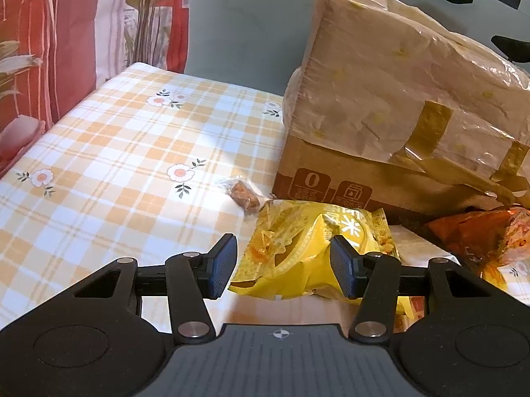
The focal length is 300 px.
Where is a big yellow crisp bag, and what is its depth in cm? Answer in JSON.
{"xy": [285, 261], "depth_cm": 18.8}
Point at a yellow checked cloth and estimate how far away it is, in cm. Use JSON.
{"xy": [122, 179], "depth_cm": 28.7}
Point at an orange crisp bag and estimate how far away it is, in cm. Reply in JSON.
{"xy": [493, 239], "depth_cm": 21.9}
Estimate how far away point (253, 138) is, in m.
0.41
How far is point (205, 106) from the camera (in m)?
0.44
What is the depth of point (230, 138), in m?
0.39
